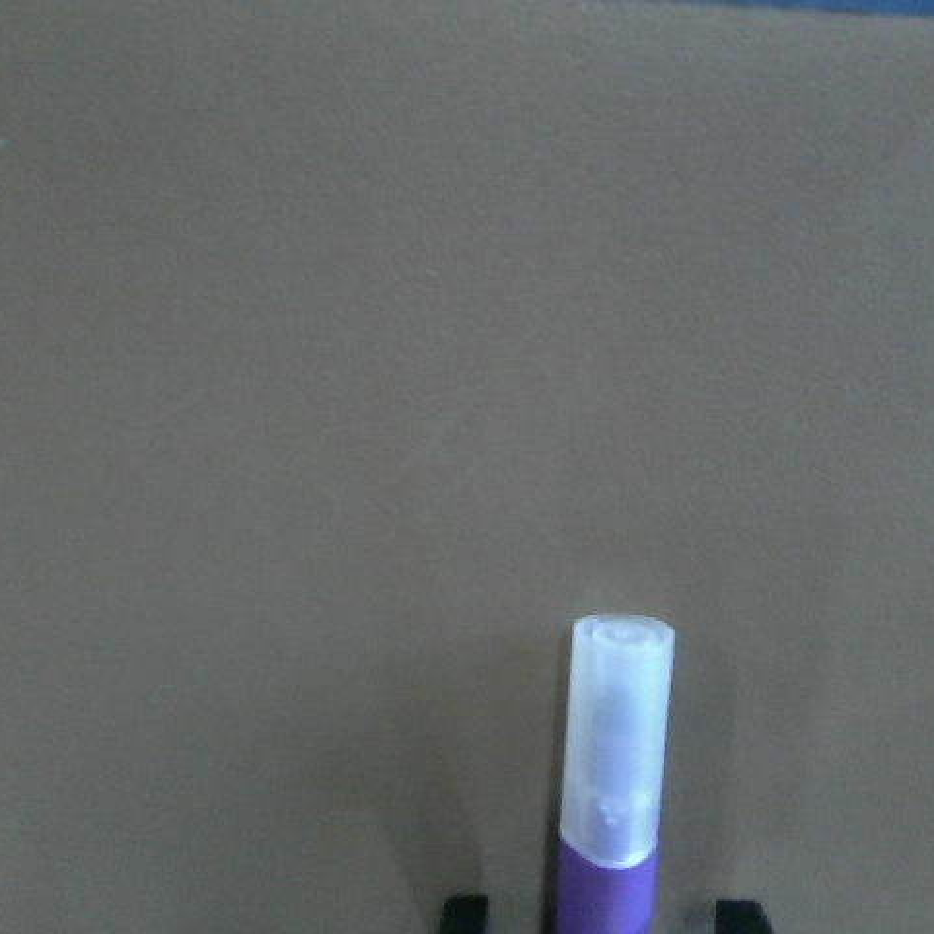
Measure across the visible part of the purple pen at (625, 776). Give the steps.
Real size: about 1.5 cm
Edges: (565, 772), (660, 779)
Size in pixels = sqrt((660 - 565)^2 + (779 - 772)^2) = 95 px
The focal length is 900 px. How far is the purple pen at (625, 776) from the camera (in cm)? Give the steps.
Depth = focal length * real size / size in pixels = 900 * 1.5 / 95 = 14.2 cm
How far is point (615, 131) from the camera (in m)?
0.131
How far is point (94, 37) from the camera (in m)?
0.125
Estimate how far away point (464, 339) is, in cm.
13.6
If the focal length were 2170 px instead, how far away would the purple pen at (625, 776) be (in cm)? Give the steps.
Depth = focal length * real size / size in pixels = 2170 * 1.5 / 95 = 34.3 cm
